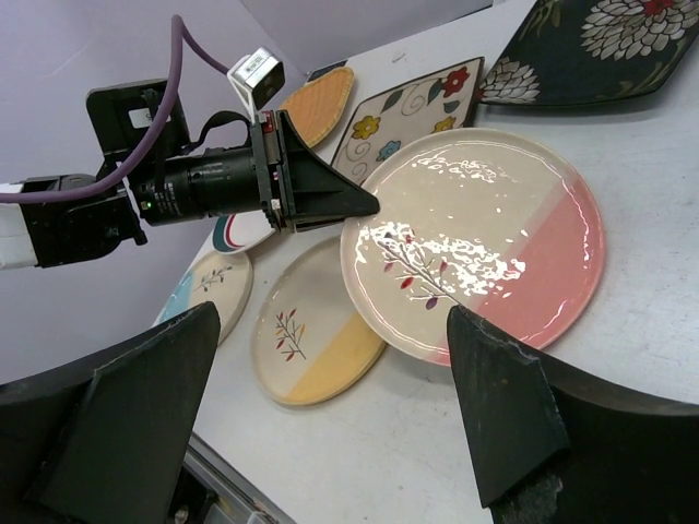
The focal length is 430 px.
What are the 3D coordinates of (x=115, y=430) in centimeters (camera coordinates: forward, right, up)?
(8.5, -4.7, -3.3)

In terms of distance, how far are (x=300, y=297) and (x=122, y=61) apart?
1.777 feet

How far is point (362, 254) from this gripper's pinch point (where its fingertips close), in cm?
23.3

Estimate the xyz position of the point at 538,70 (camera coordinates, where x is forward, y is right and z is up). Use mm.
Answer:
(472, 211, 221)

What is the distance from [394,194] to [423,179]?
0.03 meters

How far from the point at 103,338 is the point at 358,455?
1.887 ft

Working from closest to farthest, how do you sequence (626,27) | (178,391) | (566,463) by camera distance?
1. (566,463)
2. (178,391)
3. (626,27)

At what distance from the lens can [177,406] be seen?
4.56 inches

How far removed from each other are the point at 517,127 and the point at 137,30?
2.164 ft

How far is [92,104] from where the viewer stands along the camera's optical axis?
320 mm

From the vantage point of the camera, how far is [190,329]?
0.411ft

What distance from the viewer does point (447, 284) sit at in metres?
0.36

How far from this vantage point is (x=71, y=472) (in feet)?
0.24

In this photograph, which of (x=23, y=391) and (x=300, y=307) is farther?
(x=300, y=307)

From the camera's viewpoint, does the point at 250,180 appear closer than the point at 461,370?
No

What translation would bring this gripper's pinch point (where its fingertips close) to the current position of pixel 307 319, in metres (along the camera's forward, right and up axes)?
(0.342, -0.042, -0.042)

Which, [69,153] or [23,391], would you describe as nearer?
[23,391]

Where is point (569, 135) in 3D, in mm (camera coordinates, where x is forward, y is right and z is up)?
(411, 213, 128)

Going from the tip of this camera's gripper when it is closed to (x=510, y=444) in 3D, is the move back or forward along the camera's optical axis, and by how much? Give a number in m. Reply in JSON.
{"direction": "back", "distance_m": 0.056}

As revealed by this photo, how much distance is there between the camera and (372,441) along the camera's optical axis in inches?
14.43

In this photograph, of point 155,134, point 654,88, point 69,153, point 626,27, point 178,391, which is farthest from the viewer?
point 69,153

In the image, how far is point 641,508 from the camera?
0.06 meters

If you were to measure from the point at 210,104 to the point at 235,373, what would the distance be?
0.55 m

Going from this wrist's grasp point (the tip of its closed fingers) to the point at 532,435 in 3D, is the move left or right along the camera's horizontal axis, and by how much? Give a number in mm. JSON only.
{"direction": "right", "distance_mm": 42}

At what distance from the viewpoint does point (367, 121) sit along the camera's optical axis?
0.64 m

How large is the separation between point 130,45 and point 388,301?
68.0cm

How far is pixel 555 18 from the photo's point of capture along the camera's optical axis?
19.53 inches
